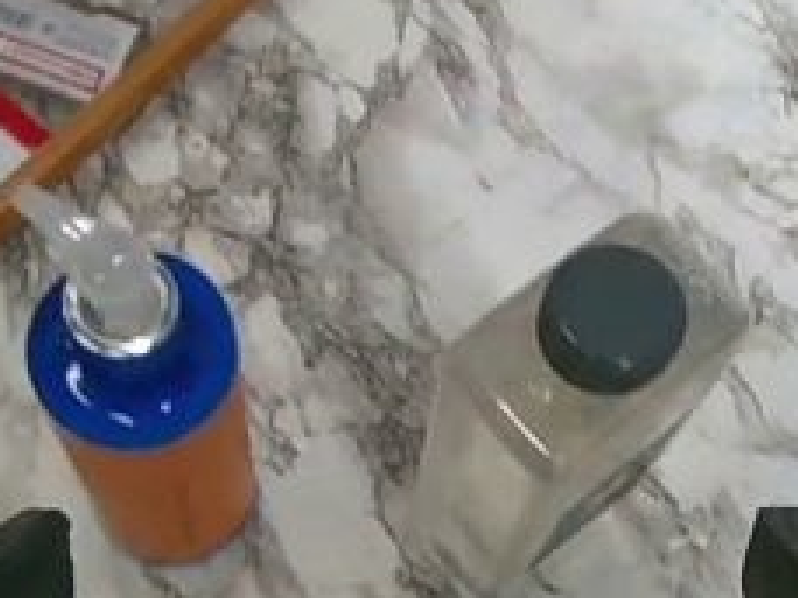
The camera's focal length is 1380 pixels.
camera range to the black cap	32.9 centimetres
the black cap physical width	3.4 centimetres
